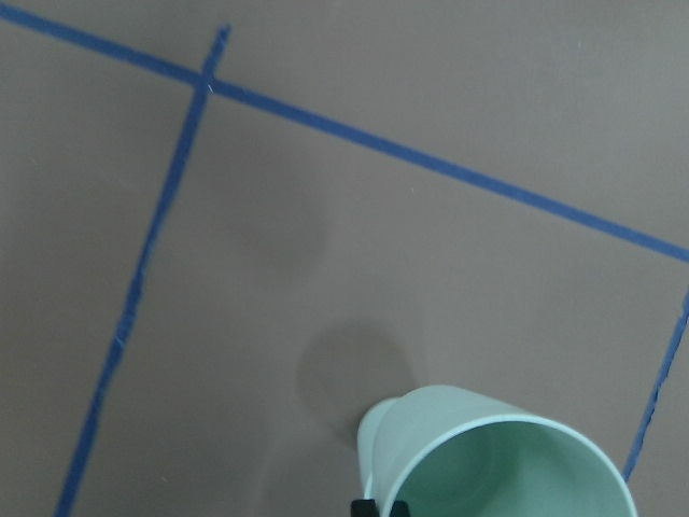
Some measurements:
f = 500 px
Distance of point x=10, y=423 from camera < 0.1 m? (Y/N) -> N
I need the actual distance from point x=367, y=344 to point x=500, y=324, not the on-screen one. -> approximately 0.10 m
Give me the depth of point x=226, y=386. -> approximately 0.34 m
I'd like the distance from the camera to point x=619, y=128. -> approximately 0.37 m
I want to know how far point x=619, y=128 is from point x=615, y=18. -> approximately 0.08 m
depth of point x=367, y=344 -> approximately 0.36 m
In this picture, how far from the camera is point x=97, y=380? -> approximately 0.33 m
